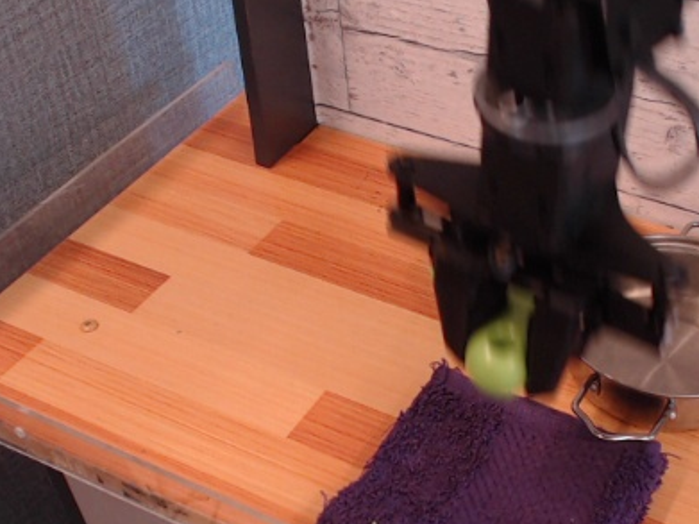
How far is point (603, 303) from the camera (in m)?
0.339
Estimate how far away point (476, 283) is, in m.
0.370
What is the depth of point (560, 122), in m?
0.292
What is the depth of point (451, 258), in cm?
34.8
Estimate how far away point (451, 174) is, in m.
0.346
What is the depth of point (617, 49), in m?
0.276
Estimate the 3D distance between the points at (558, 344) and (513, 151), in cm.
6.9
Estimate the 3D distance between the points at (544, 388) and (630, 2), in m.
0.142
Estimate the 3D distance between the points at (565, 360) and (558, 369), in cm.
0.6
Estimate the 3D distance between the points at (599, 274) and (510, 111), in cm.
6.5
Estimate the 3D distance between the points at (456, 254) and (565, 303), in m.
0.040
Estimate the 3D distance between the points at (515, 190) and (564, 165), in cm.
2.0
